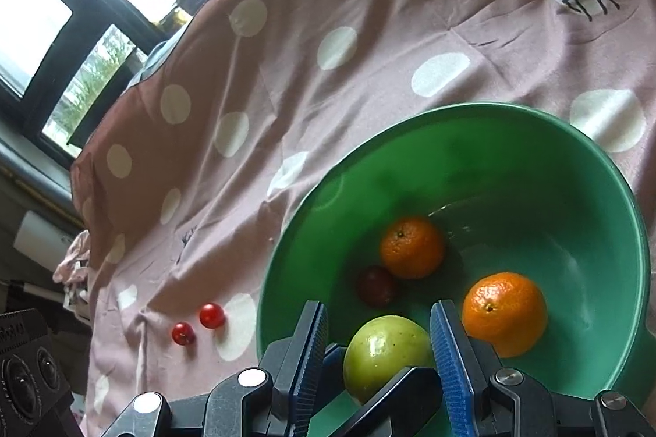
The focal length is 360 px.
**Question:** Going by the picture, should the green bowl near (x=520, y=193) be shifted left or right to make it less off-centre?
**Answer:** Left.

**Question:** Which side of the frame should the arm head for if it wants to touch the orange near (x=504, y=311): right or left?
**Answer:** Right.

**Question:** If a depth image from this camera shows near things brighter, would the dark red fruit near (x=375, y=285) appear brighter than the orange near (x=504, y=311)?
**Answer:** No.

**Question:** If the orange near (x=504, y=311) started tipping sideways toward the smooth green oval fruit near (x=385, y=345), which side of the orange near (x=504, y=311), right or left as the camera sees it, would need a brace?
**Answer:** Left.

